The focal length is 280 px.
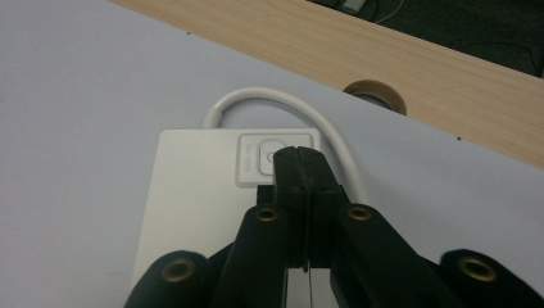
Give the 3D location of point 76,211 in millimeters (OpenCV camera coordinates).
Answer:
(-108, 32, 154)

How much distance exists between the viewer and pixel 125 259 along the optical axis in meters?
0.142

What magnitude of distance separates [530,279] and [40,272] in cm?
24.2

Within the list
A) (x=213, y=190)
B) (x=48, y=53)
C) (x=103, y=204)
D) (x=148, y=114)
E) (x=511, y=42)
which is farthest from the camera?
(x=511, y=42)

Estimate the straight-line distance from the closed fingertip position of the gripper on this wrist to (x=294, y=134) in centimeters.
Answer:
3.2

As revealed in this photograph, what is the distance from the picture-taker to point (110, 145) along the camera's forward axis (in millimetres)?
171

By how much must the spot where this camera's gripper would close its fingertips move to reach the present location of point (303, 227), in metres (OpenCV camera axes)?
(0.000, 0.014, -0.034)

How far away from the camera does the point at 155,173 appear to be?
0.448 feet

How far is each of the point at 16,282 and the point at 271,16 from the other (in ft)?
0.809

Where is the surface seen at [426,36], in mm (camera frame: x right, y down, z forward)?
(569, -430, 1016)

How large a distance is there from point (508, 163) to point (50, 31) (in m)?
0.326

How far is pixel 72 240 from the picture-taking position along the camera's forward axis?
0.483 ft

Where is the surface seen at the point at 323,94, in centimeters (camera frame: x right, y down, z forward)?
(3.4, -3.8, 18.0)

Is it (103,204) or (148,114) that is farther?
(148,114)

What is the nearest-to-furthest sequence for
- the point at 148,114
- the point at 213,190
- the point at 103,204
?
the point at 213,190
the point at 103,204
the point at 148,114

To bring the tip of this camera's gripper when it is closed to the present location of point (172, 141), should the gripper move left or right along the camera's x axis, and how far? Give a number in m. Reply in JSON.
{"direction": "left", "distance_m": 0.060}

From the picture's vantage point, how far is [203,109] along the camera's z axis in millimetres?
179

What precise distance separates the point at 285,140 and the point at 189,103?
0.079m

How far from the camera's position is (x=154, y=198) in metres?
0.131

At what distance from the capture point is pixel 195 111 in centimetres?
17.9

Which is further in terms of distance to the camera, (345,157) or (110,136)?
(110,136)

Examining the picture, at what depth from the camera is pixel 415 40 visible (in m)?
0.223

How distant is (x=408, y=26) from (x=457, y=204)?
1.109 m

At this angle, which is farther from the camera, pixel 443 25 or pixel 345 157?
pixel 443 25

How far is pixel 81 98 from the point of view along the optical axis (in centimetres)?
18.7

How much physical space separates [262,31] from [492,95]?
0.594ft

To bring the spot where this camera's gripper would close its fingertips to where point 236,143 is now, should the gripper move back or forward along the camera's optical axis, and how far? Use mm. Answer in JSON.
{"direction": "forward", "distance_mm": 29}
